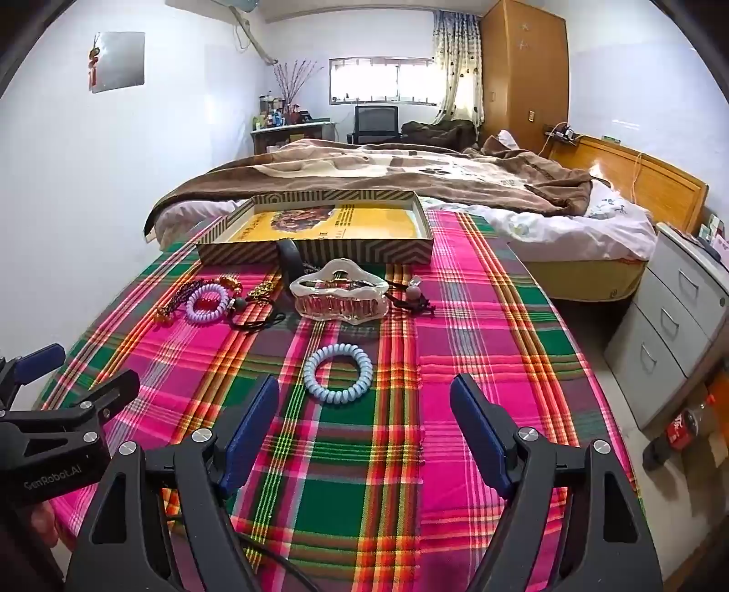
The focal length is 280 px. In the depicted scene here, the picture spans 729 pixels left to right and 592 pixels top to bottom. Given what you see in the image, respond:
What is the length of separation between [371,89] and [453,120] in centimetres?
90.0

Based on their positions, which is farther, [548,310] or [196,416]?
[548,310]

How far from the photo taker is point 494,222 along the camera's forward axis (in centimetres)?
66.1

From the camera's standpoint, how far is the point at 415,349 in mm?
231

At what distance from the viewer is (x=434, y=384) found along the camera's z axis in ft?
0.66

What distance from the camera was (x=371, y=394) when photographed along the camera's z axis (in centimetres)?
19.8

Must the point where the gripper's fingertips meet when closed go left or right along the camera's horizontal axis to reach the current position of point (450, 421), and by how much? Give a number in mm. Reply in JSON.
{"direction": "right", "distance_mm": 60}

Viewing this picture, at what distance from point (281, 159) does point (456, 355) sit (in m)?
1.21

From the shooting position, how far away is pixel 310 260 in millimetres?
349

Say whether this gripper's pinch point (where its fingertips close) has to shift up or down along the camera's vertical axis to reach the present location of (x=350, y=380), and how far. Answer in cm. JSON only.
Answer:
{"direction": "down", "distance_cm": 2.0}

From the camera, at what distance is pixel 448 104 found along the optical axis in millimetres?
2132

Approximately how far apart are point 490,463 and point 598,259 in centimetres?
93.0

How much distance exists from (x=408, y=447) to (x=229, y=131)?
2555mm

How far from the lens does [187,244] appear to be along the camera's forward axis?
434 mm

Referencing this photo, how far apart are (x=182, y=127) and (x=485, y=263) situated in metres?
2.02

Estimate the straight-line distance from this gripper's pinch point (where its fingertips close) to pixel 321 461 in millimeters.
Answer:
72

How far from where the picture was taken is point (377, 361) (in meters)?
0.22

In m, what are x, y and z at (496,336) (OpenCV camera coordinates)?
(0.126, 0.029, 0.241)

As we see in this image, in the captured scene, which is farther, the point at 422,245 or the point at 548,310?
the point at 422,245

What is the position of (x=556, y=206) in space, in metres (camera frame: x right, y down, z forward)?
(0.730, -0.372, 0.821)

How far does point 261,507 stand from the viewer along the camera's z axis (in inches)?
5.00

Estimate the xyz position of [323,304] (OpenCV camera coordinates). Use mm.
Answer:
(-36, -1, 255)

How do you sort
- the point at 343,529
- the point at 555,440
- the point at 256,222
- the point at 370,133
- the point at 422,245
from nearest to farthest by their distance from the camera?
the point at 343,529
the point at 555,440
the point at 422,245
the point at 256,222
the point at 370,133

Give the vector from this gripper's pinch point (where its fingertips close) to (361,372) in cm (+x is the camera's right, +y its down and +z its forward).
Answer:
(-0.2, 1.4, 7.8)

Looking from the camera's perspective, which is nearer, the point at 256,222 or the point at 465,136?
the point at 256,222

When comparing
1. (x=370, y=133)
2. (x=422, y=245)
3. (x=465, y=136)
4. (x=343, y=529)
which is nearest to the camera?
(x=343, y=529)

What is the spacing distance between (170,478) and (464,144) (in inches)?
109.31
